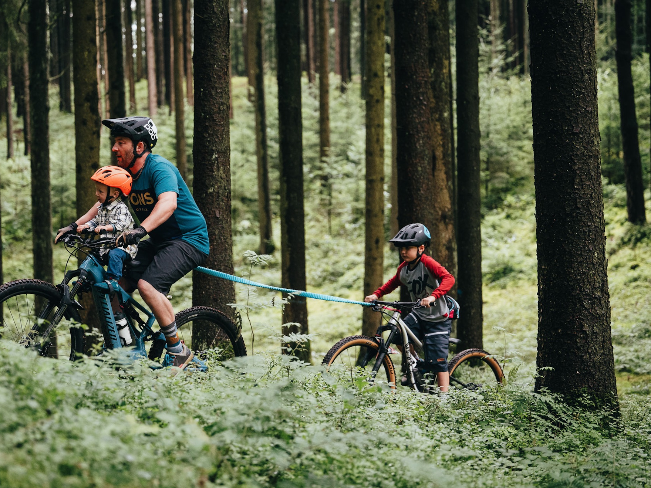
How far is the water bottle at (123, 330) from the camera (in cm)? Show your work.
Edges: (118, 311), (128, 345)
True span ≈ 32.0 cm
Apparent span = √((128 − 118)² + (345 − 311)²) = 35 px
Focal length ≈ 560 px
Depth = focal length × true span ÷ apparent span = 560 × 32.0 ÷ 35 = 512.0 cm
